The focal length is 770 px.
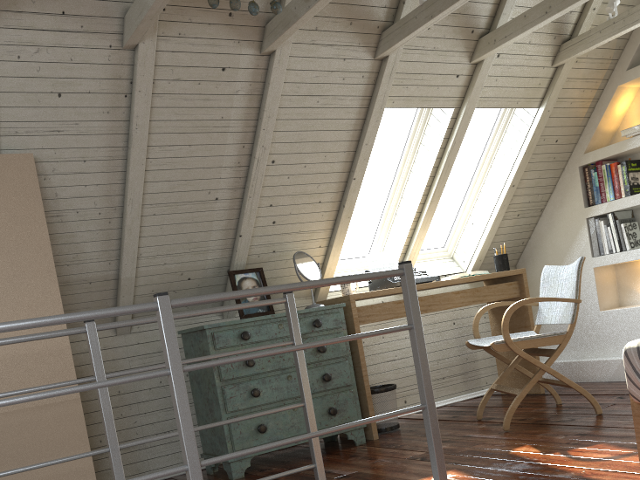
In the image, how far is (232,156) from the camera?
3782 mm

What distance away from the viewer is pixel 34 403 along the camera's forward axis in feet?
9.99

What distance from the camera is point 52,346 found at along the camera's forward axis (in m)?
3.12

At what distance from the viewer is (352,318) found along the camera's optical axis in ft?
13.6

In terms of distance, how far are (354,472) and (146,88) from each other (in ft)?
6.05

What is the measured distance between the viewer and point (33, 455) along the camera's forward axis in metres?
3.00

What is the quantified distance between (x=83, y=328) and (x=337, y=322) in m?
1.67

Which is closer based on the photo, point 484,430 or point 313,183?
point 484,430

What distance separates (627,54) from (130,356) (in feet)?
10.9

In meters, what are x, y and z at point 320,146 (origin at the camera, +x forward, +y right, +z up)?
(3.99, 0.00, 0.46)

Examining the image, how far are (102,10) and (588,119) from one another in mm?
3042

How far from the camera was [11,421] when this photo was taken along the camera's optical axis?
9.82 feet

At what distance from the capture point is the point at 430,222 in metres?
4.70

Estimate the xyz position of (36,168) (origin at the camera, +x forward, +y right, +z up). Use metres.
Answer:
(3.35, -1.18, 0.28)

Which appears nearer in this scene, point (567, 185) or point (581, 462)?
point (581, 462)

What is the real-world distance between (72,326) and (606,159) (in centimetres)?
331

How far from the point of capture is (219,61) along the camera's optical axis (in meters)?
3.46

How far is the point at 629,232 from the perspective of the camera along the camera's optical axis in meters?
4.73

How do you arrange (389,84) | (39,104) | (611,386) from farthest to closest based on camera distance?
(611,386)
(389,84)
(39,104)

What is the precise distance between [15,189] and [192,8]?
3.30 ft

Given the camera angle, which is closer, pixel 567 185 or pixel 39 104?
pixel 39 104

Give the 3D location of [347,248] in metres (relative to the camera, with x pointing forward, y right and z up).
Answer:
(4.94, 0.18, -0.05)

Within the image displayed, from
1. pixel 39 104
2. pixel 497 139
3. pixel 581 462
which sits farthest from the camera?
pixel 497 139
